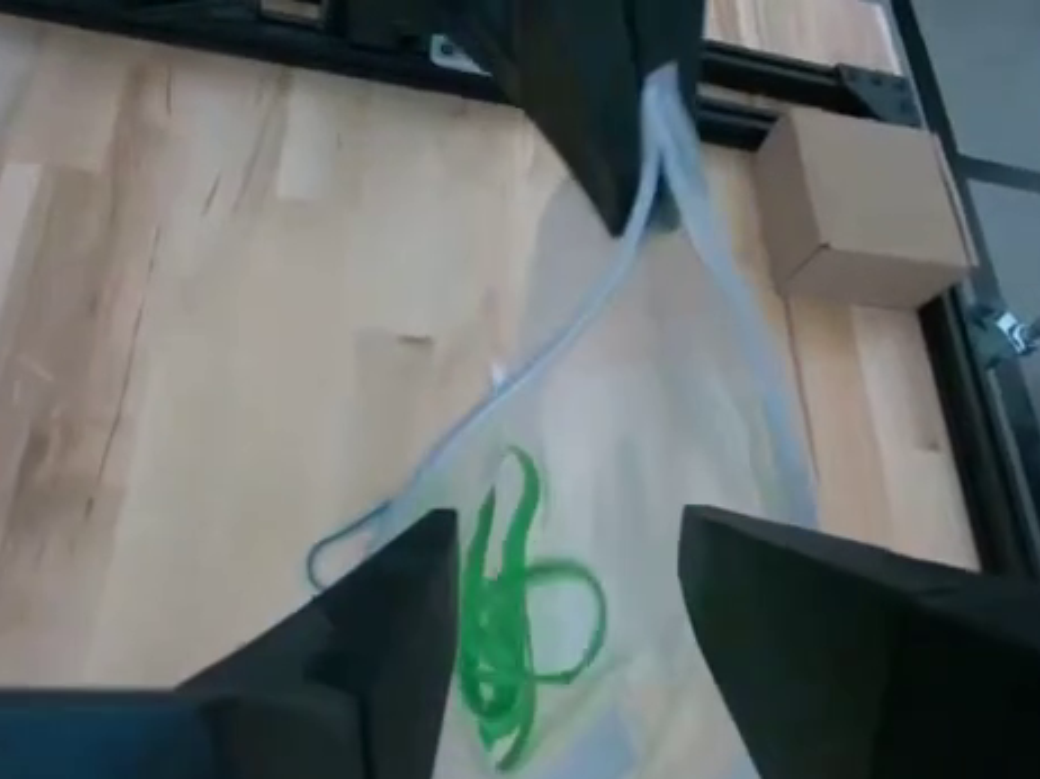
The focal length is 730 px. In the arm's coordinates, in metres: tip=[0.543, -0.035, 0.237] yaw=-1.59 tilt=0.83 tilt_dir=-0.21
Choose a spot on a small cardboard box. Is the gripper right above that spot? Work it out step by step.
Small cardboard box: pixel (865, 237)
Going straight down, the gripper lands at: (412, 684)
Gap right in the picture ≈ 0.241 m
Gap up in the picture ≈ 0.244 m
Picture right, in the arm's axes = (cos(yaw), sin(yaw)) = (cos(-1.59), sin(-1.59)) = (-0.019, -1.000)
Picture up, in the arm's axes = (-sin(yaw), cos(yaw)) = (1.000, -0.019)
Move = gap right * picture right + gap up * picture up = 0.241 * (-0.019, -1.000) + 0.244 * (1.000, -0.019) = (0.239, -0.246) m
Goal = tip + move = (0.543, -0.035) + (0.239, -0.246) = (0.782, -0.281) m
Length of the move = sqrt(0.239^2 + (-0.246)^2) = 0.343 m
Lined up (within 0.02 m)? 0.343 >= 0.02, so no
